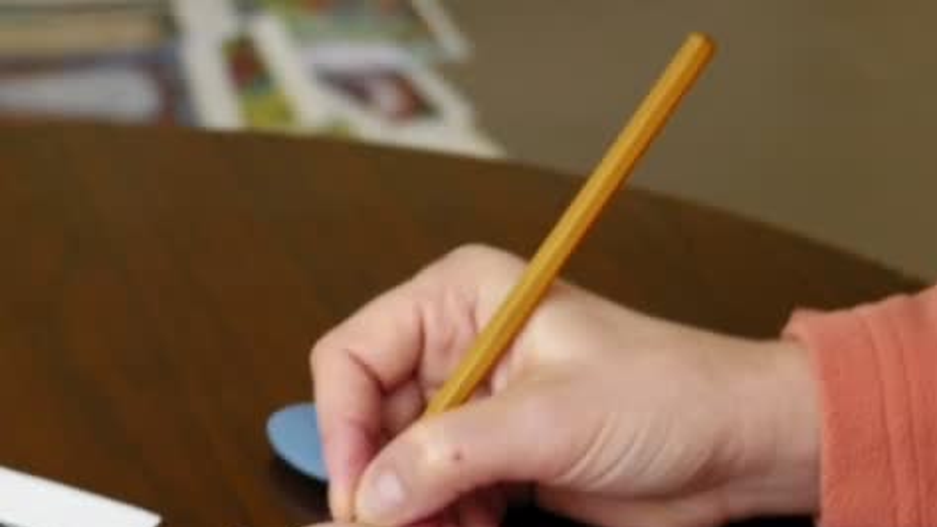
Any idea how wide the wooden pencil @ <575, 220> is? 0.7 cm
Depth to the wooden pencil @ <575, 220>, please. 63.3 cm
